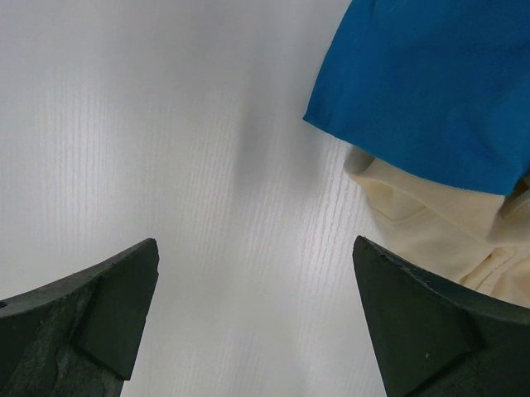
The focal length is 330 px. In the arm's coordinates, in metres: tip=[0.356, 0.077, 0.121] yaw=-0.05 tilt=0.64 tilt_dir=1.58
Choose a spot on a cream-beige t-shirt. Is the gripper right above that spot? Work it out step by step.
Cream-beige t-shirt: pixel (431, 232)
Spot straight below the gripper: (265, 196)
Gap right in the image ~ 0.094 m
Gap up in the image ~ -0.003 m
Image right, in the arm's axes = (cos(yaw), sin(yaw)) = (cos(-0.05), sin(-0.05)) = (0.999, -0.050)
Image up, in the arm's axes = (-sin(yaw), cos(yaw)) = (0.050, 0.999)
Move = gap right * image right + gap up * image up = 0.094 * (0.999, -0.050) + (-0.003) * (0.050, 0.999) = (0.094, -0.008) m
Target = tip + move = (0.356, 0.077) + (0.094, -0.008) = (0.450, 0.069) m
Distance to move = sqrt(0.094**2 + (-0.008)**2) = 0.094 m
Lined up (within 0.02 m)? 0.094 >= 0.02, so no
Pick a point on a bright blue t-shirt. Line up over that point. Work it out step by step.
Bright blue t-shirt: pixel (431, 92)
Spot straight below the gripper: (265, 196)
Gap right in the image ~ 0.087 m
Gap up in the image ~ 0.070 m
Image right, in the arm's axes = (cos(yaw), sin(yaw)) = (cos(-0.05), sin(-0.05)) = (0.999, -0.050)
Image up, in the arm's axes = (-sin(yaw), cos(yaw)) = (0.050, 0.999)
Move = gap right * image right + gap up * image up = 0.087 * (0.999, -0.050) + 0.070 * (0.050, 0.999) = (0.090, 0.066) m
Target = tip + move = (0.356, 0.077) + (0.090, 0.066) = (0.446, 0.143) m
Distance to move = sqrt(0.090**2 + 0.066**2) = 0.112 m
Already lined up (within 0.02 m)? 0.112 >= 0.02, so no
